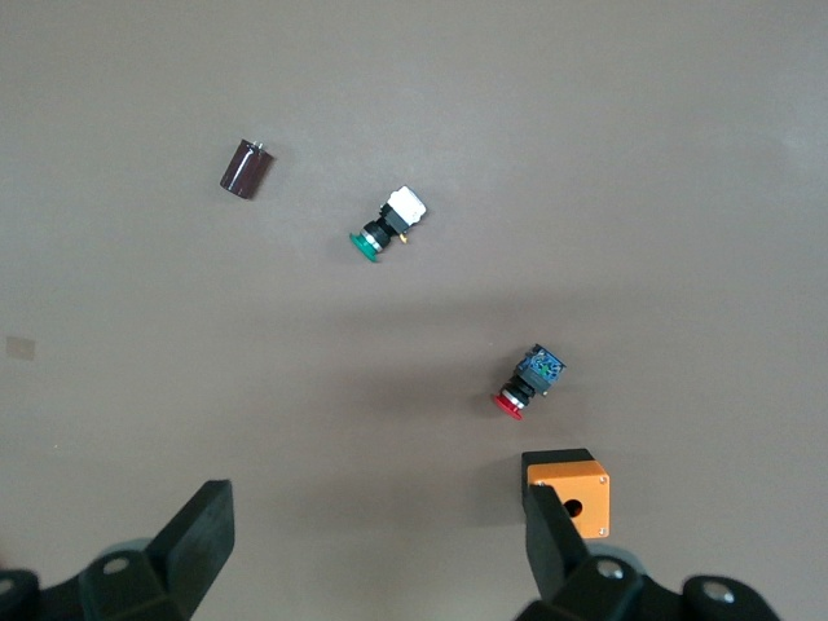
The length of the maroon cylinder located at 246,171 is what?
0.054 metres
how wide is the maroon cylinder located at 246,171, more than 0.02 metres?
yes
